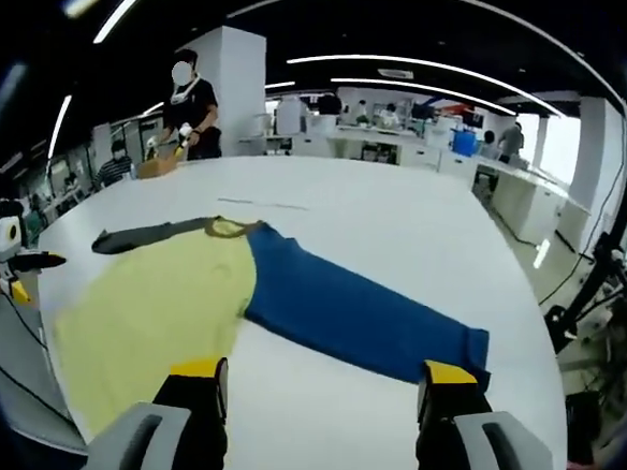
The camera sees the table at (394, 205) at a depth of 531 mm.
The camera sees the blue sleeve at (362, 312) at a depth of 244 mm.
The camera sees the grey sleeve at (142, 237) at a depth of 418 mm.
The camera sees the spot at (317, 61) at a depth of 4703 mm.
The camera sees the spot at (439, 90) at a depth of 4507 mm.
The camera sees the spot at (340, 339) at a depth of 213 mm.
